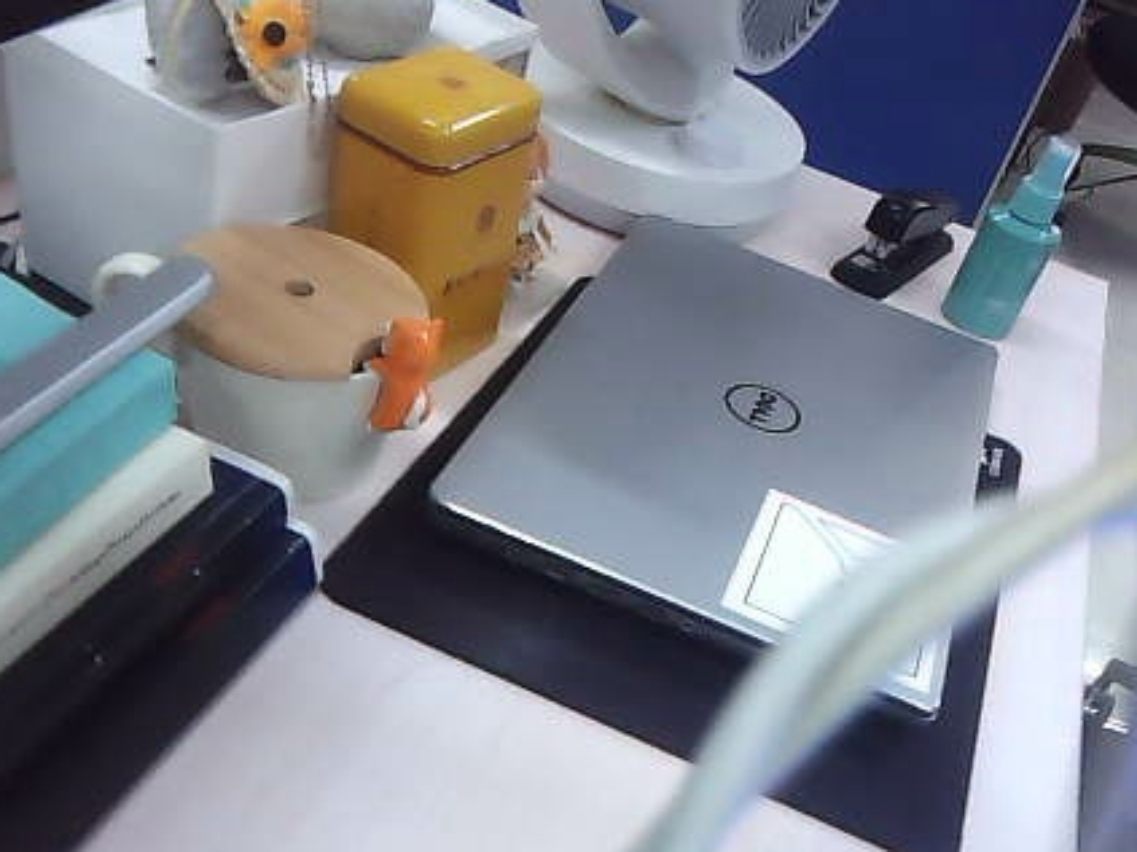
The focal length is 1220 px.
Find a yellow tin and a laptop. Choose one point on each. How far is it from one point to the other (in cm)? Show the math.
Yellow tin: pixel (439, 124), depth ≈ 50.8 cm
Laptop: pixel (727, 428), depth ≈ 58.9 cm
Offset across the image ≈ 17.2 cm
Depth offset = 58.9 - 50.8 = 8.1 cm
Total distance = √(offset across the image² + depth offset²) = √(17.2² + 8.1²) = 19.0 cm
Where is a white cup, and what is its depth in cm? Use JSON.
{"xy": [307, 428], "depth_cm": 47.7}
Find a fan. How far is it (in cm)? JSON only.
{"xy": [654, 130], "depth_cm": 76.5}
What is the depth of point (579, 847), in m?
0.424
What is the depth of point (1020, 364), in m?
0.762
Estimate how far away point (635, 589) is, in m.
0.494
